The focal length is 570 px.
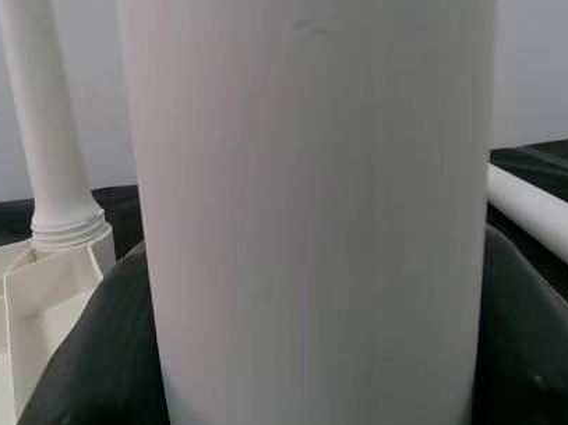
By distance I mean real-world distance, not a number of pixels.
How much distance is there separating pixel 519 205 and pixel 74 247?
0.329 meters

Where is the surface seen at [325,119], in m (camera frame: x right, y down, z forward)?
(0.004, -0.009, 0.054)

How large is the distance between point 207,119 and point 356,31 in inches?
0.67

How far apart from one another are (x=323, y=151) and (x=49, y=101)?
34.5cm

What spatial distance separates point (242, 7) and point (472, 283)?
38 millimetres

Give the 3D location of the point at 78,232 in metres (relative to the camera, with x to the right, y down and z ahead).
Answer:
(-0.144, 0.014, 0.383)

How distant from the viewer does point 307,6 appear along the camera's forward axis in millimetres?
53

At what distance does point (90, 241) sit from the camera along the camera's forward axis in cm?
38.8

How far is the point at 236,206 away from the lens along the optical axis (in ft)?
0.179

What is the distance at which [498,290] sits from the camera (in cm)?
6.7

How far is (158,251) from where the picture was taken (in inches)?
2.39

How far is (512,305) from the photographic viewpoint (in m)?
0.064

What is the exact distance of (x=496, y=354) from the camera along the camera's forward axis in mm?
61

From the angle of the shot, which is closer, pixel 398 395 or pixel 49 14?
pixel 398 395

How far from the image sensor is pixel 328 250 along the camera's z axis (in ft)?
0.179

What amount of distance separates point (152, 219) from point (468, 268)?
0.034 metres

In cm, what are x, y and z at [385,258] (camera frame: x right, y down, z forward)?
(1.0, 0.4, 5.6)

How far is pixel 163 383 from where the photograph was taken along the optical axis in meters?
0.063

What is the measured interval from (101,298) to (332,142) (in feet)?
0.118

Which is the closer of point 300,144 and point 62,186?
point 300,144

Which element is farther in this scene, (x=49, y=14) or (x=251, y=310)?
(x=49, y=14)
